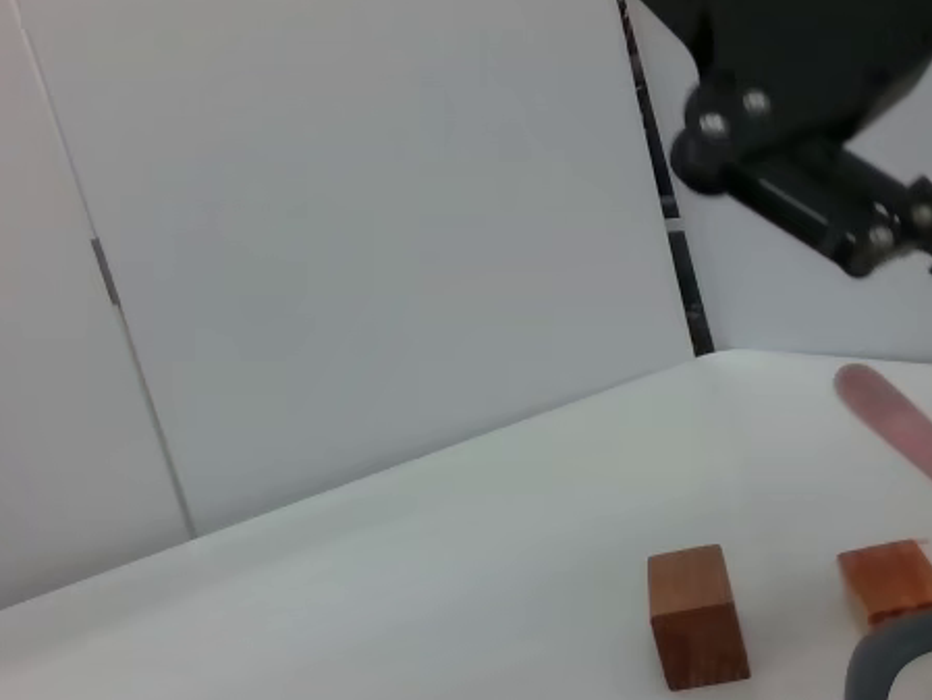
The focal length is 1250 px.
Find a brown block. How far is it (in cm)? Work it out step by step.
Position in the image: (694, 613)
Endpoints: (652, 628), (735, 609)
Size in pixels = sqrt((735 - 652)^2 + (628 - 609)^2) = 85 px
Real size ≈ 2.9 cm
Distance from the camera = focal length * real size / size in pixels = 1250 * 2.9 / 85 = 42.6 cm
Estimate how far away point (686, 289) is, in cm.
97.7
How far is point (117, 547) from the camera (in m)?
0.848
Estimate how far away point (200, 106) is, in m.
0.824
